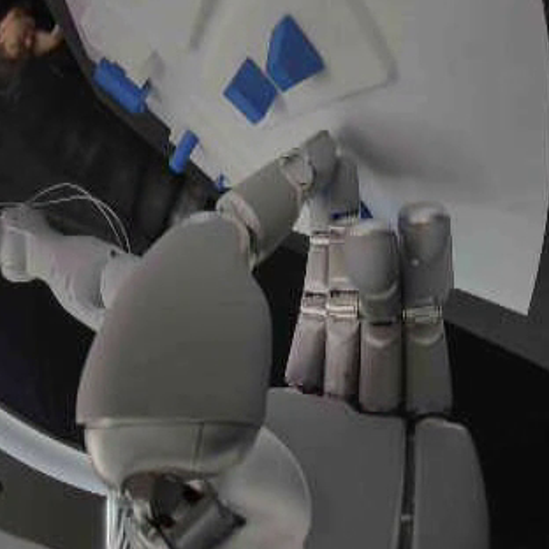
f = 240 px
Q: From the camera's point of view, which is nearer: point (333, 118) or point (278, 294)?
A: Point (333, 118).
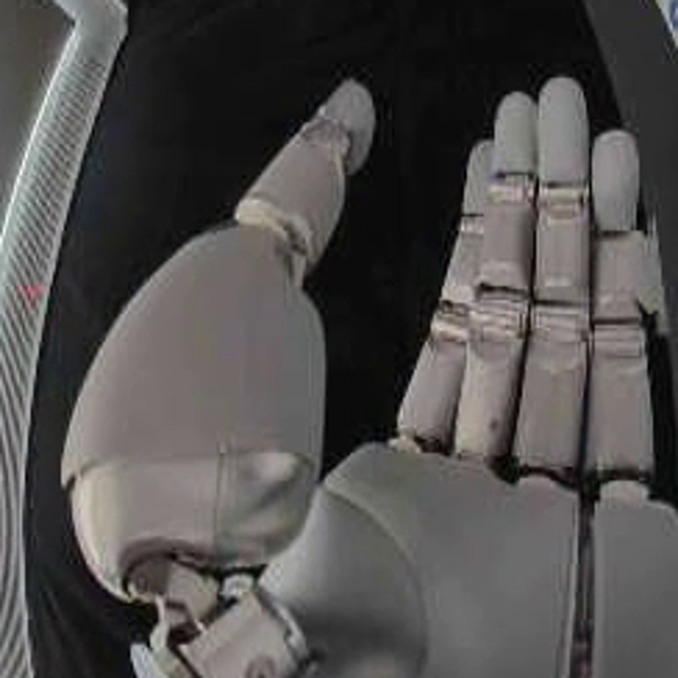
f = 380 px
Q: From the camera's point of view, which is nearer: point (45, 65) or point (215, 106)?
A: Point (215, 106).
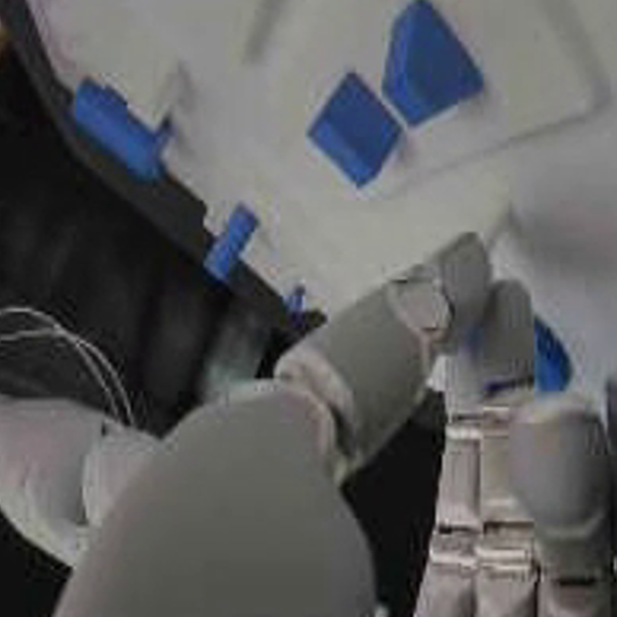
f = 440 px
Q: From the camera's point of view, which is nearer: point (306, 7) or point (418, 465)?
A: Point (306, 7).
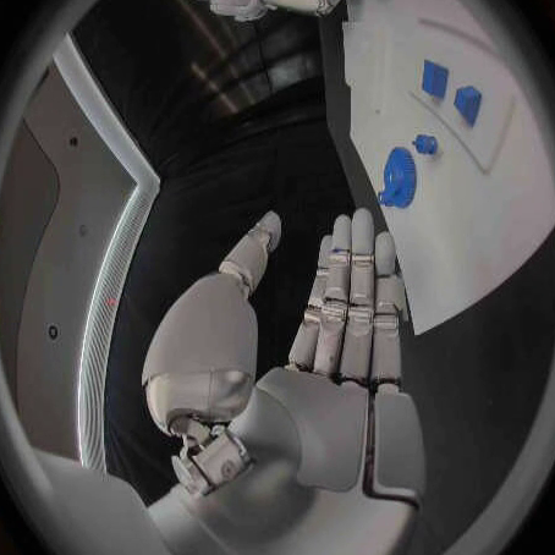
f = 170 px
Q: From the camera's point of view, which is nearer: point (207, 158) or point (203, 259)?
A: Point (203, 259).
